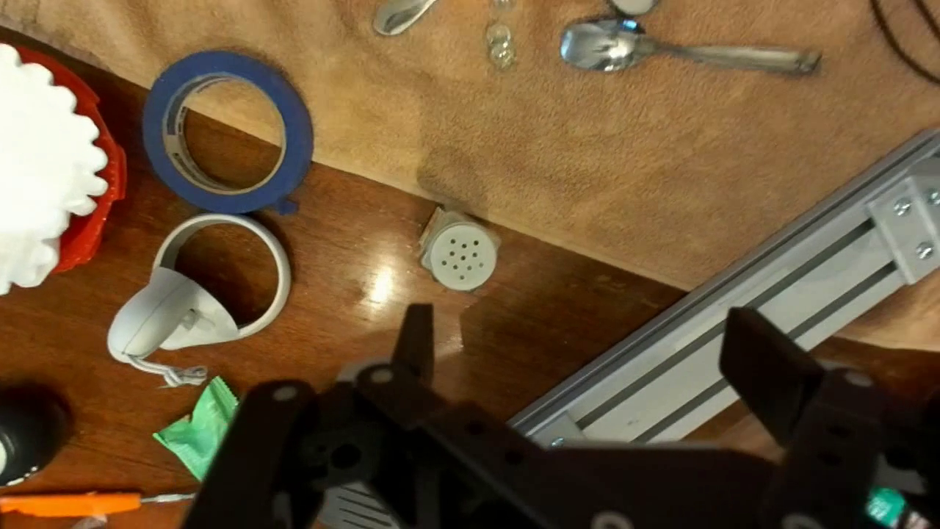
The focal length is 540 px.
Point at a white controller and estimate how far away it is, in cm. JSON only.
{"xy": [172, 317], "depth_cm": 31.9}
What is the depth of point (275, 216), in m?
0.407
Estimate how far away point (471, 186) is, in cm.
41.1
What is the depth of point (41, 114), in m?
0.321
